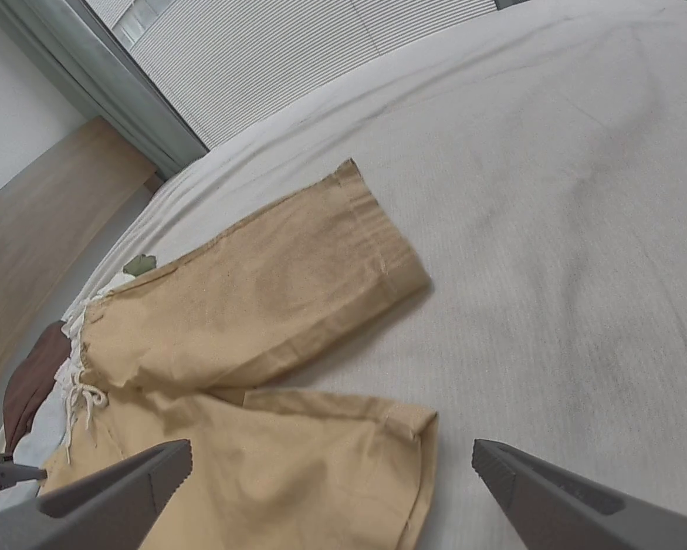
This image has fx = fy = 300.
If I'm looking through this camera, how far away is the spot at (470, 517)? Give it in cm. 9.0
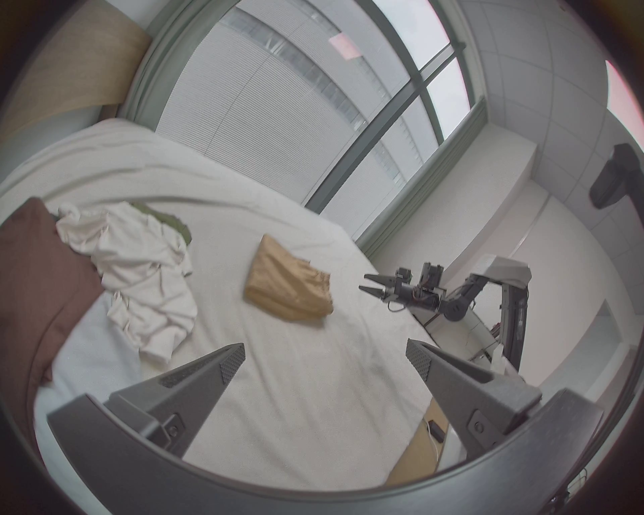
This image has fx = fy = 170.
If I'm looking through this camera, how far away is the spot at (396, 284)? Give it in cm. 40.1
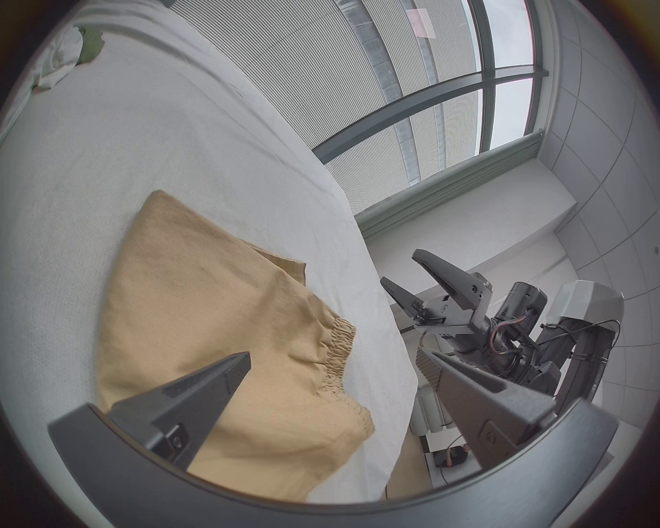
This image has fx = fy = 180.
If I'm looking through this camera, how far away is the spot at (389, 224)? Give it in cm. 176.5
